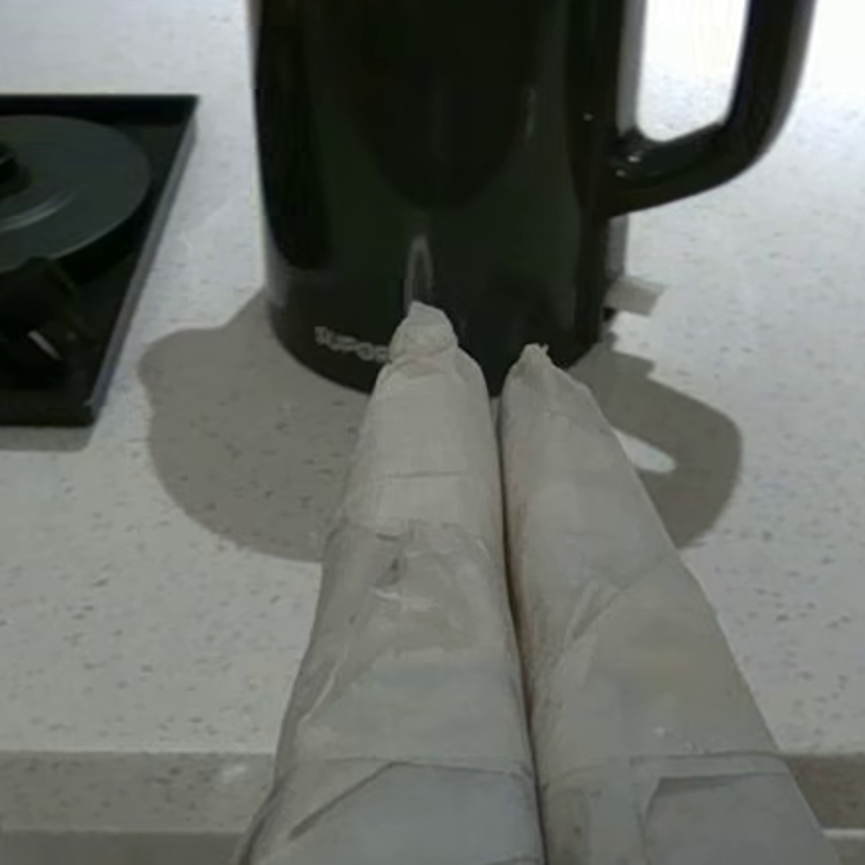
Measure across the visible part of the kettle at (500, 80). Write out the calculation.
Actual size ≈ 17.4 cm
Edge pixels: (252, 80), (800, 80)
Apparent size = 800 - 252 = 548 px
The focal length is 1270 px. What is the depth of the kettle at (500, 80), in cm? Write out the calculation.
Distance from the camera = focal length × actual size / apparent size = 1270 × 17.4 / 548 = 40.3 cm
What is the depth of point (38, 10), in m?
0.74
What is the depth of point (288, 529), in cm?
41.7
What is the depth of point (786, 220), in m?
0.55
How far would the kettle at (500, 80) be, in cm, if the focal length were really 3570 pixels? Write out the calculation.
Distance from the camera = focal length × actual size / apparent size = 3570 × 17.4 / 548 = 113.4 cm
